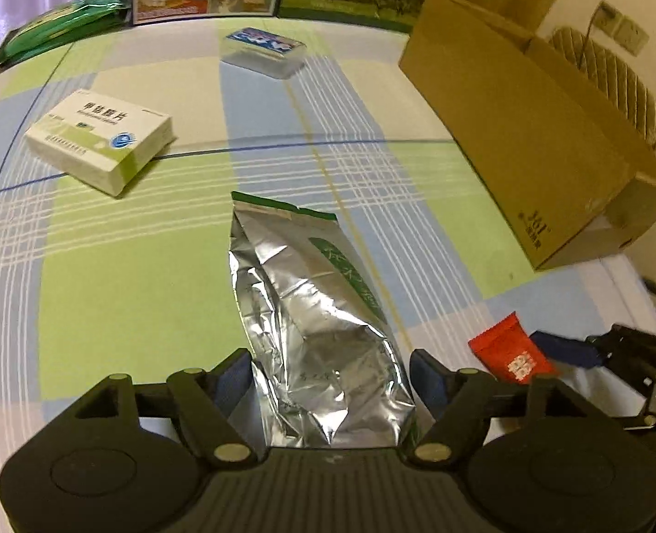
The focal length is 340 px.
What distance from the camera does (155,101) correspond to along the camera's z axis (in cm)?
26.6

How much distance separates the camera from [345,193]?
257 mm

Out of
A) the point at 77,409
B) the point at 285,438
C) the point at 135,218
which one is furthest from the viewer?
the point at 135,218

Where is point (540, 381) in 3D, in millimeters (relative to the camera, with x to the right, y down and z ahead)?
(61, 33, 81)

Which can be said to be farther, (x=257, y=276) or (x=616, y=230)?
(x=616, y=230)

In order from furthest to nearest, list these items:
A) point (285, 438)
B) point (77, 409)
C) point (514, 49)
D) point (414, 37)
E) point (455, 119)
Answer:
point (414, 37), point (455, 119), point (514, 49), point (285, 438), point (77, 409)

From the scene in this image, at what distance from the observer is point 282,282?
0.141 meters

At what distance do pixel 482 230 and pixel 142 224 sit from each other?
0.870 feet

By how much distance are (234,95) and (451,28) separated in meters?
0.249

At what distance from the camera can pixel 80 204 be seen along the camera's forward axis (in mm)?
196

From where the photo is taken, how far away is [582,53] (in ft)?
1.881

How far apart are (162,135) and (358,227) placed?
0.165m

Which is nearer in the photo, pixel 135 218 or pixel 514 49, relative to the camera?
pixel 135 218

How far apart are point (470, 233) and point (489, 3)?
0.785 metres

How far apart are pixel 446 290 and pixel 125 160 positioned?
0.241m

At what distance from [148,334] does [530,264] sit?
298mm

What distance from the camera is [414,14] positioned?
47.4 cm

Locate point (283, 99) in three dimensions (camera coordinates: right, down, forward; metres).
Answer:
(-0.044, -0.163, 0.305)

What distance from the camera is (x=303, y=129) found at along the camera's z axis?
0.287 metres

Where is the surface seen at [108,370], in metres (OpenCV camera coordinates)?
(-0.117, 0.055, 0.149)

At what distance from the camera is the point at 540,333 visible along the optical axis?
0.674ft

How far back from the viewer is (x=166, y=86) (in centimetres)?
28.3

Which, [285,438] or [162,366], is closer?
[285,438]
